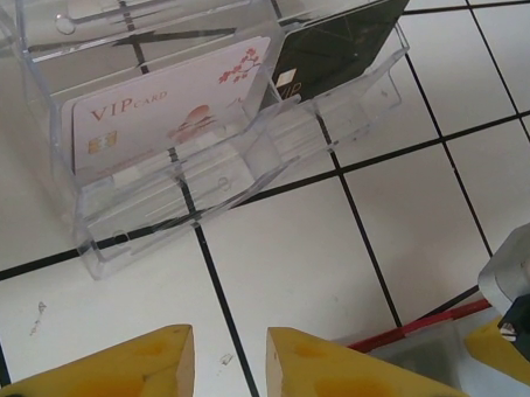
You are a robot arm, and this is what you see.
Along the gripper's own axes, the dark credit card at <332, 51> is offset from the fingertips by 5.1 centimeters to the right, 2.8 centimeters up and 16.3 centimeters forward.
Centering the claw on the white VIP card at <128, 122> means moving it 3.7 centimeters to the left and 1.5 centimeters up.
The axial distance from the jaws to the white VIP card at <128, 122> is 9.4 centimeters.
